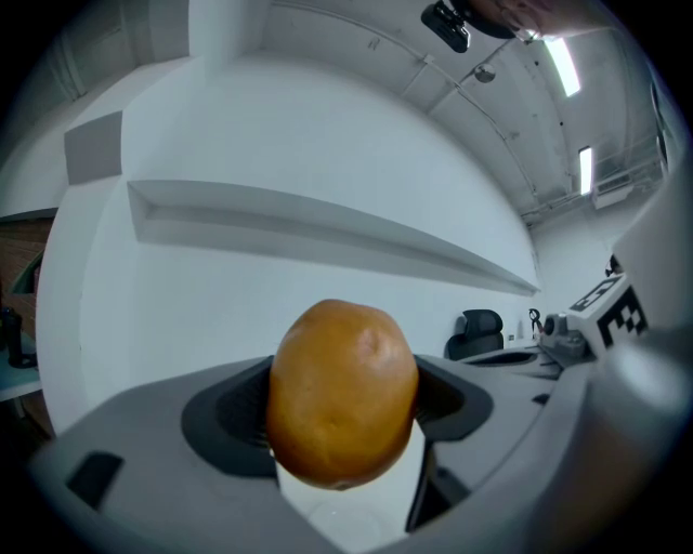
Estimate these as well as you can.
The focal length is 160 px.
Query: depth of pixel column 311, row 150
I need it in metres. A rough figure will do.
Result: 0.48
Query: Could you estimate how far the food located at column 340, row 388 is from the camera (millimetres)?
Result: 63
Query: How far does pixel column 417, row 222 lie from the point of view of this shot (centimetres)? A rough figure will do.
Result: 62
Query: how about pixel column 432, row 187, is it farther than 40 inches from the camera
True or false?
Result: False.
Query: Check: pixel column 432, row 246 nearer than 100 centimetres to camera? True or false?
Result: True.
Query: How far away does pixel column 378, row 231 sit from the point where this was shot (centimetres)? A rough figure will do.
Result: 64
